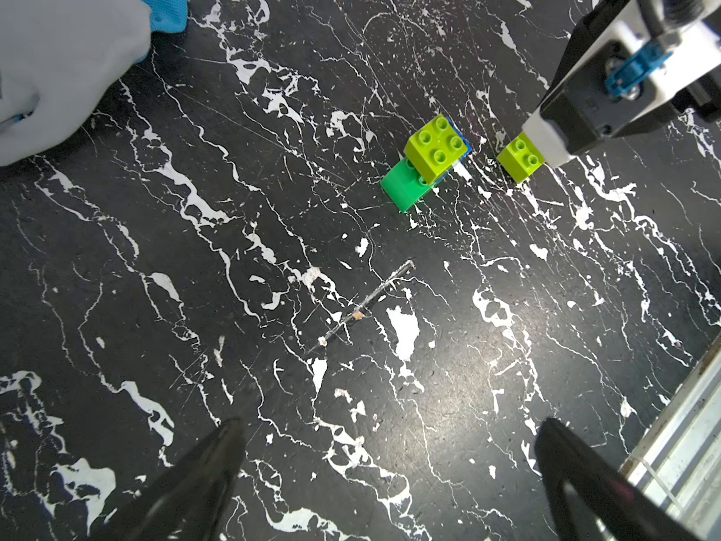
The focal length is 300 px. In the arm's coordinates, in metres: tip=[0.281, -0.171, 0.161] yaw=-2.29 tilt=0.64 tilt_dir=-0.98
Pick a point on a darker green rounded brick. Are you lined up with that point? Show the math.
Darker green rounded brick: at (403, 187)
Where the gripper would land if lowered straight down: (358, 362)
Offset right in the image ≈ 0.032 m
Offset up in the image ≈ 0.130 m
Image right, in the arm's axes = (cos(yaw), sin(yaw)) = (cos(-2.29), sin(-2.29)) = (-0.659, -0.752)
Image up, in the arm's axes = (-sin(yaw), cos(yaw)) = (0.752, -0.659)
Move = offset right × image right + offset up × image up = 0.032 × (-0.659, -0.752) + 0.130 × (0.752, -0.659) = (0.077, -0.110) m
Goal = tip + move = (0.281, -0.171) + (0.077, -0.110) = (0.358, -0.281) m
Distance to move = √(0.077² + (-0.110)²) = 0.134 m
Lined up (within 0.02 m)? 0.134 ≥ 0.02, so no
